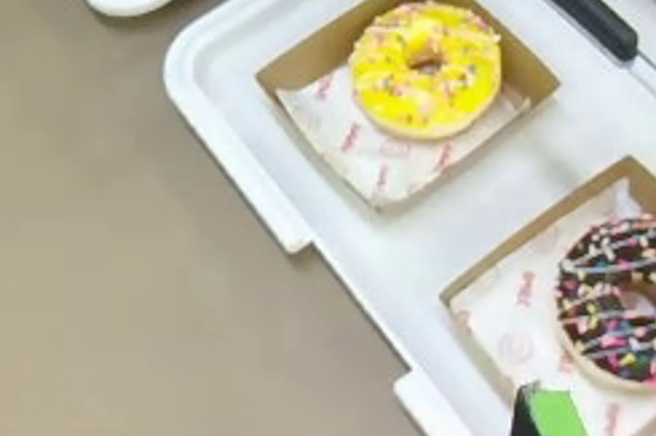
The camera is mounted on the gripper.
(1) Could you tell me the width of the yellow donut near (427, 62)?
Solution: I'd estimate 9.1 cm.
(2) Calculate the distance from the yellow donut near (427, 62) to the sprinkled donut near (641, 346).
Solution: Best guess: 21.9 cm.
